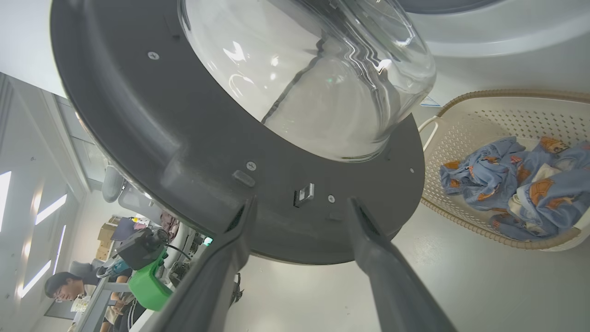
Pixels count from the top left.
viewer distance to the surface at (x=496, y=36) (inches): 11.9
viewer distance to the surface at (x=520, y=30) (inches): 10.7
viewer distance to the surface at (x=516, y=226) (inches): 14.8
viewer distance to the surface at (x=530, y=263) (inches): 14.3
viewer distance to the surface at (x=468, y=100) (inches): 17.1
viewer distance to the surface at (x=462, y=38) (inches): 13.5
